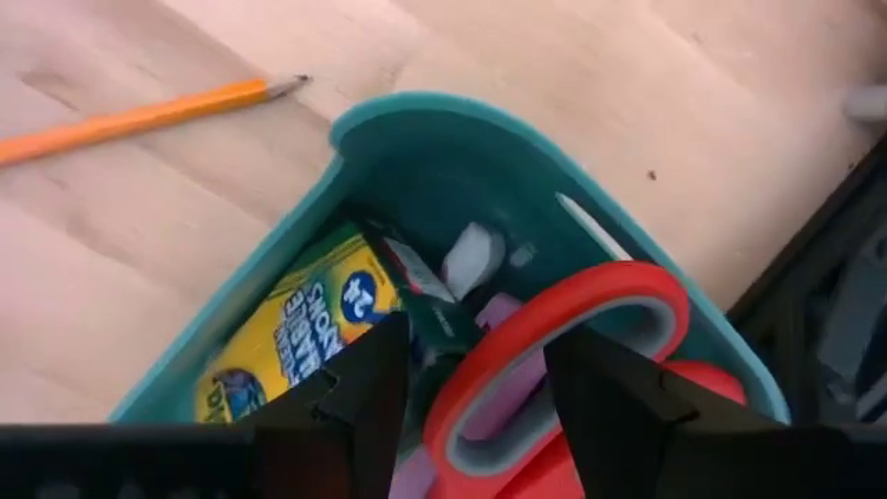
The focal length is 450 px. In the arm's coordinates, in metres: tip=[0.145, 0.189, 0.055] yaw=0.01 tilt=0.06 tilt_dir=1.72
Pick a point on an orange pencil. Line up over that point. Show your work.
Orange pencil: pixel (100, 129)
Going straight down, the gripper lands at: (483, 329)
Gap right in the image ≈ -0.135 m
Gap up in the image ≈ 0.044 m
Image right, in the arm's axes = (cos(yaw), sin(yaw)) = (cos(0.01), sin(0.01)) = (1.000, 0.010)
Image up, in the arm's axes = (-sin(yaw), cos(yaw)) = (-0.010, 1.000)
Move = gap right × image right + gap up × image up = -0.135 × (1.000, 0.010) + 0.044 × (-0.010, 1.000) = (-0.135, 0.043) m
Goal = tip + move = (0.145, 0.189) + (-0.135, 0.043) = (0.010, 0.232) m
Distance to move = √((-0.135)² + 0.043²) = 0.142 m
Lined up to begin with (within 0.02 m)? 0.142 ≥ 0.02, so no
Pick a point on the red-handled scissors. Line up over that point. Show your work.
Red-handled scissors: pixel (516, 465)
Going straight down, the gripper lands at: (483, 329)
Gap right in the image ≈ 0.009 m
Gap up in the image ≈ -0.032 m
Image right, in the arm's axes = (cos(yaw), sin(yaw)) = (cos(0.01), sin(0.01)) = (1.000, 0.010)
Image up, in the arm's axes = (-sin(yaw), cos(yaw)) = (-0.010, 1.000)
Move = gap right × image right + gap up × image up = 0.009 × (1.000, 0.010) + (-0.032) × (-0.010, 1.000) = (0.009, -0.032) m
Goal = tip + move = (0.145, 0.189) + (0.009, -0.032) = (0.154, 0.157) m
Distance to move = √(0.009² + (-0.032)²) = 0.033 m
Lined up to begin with (within 0.02 m)? 0.033 ≥ 0.02, so no
